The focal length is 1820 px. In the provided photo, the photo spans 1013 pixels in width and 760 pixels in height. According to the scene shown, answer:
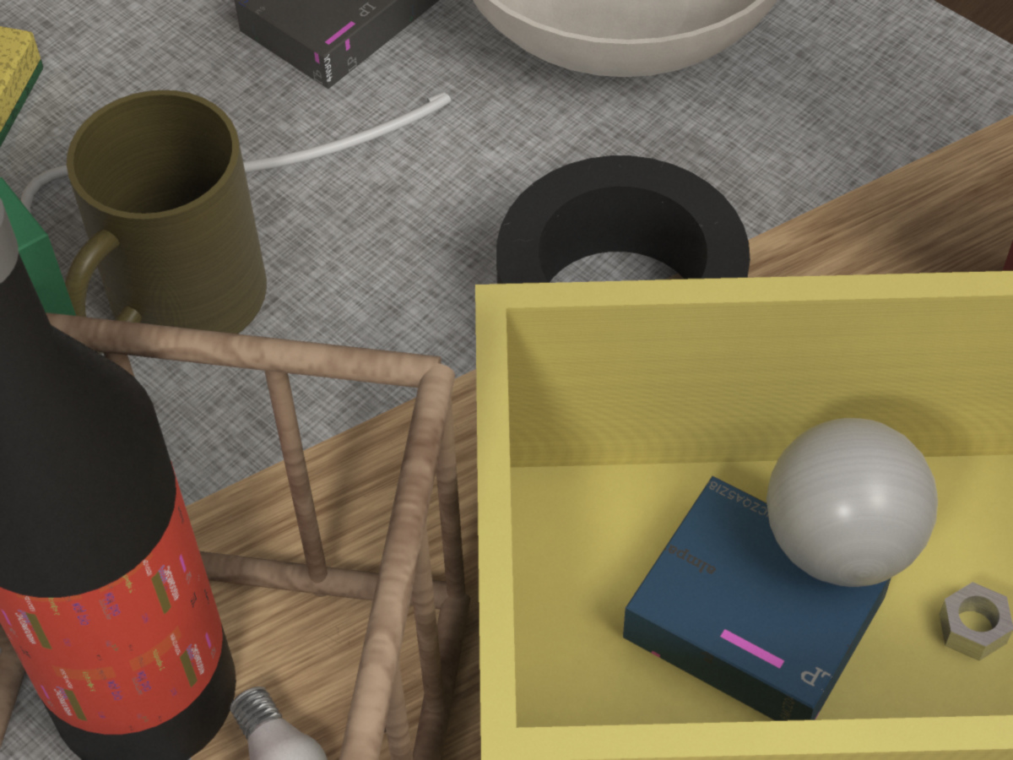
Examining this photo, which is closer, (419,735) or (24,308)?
(24,308)

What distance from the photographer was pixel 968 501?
2.605 ft

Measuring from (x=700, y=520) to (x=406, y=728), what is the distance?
18.7 cm

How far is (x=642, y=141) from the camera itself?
36.27 inches

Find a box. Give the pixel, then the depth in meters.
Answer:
(747, 610), 0.734 meters

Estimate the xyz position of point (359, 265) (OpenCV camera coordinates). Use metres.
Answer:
(-0.071, -0.055, 0.878)

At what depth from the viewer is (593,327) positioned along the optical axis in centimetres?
72.3

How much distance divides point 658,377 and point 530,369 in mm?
53

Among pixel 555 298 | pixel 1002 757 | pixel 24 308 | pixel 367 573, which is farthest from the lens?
pixel 367 573

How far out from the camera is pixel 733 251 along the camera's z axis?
81.8cm

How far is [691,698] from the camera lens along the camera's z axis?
743mm

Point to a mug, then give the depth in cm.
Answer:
[176, 247], 78.9 cm

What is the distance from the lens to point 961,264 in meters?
0.873

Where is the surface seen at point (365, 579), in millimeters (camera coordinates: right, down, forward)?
(-59, 84, 765)

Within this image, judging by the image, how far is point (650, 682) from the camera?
0.747 metres

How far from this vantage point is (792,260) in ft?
2.873

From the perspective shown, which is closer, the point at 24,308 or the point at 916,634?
the point at 24,308

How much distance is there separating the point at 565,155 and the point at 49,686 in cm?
38.6

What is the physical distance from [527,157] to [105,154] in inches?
8.38
